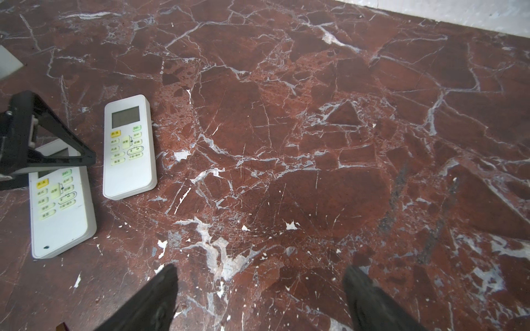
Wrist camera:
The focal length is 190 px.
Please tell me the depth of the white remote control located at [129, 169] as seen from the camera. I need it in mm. ~216 millimeters
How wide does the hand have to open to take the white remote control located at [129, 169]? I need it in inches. ~2.3 inches
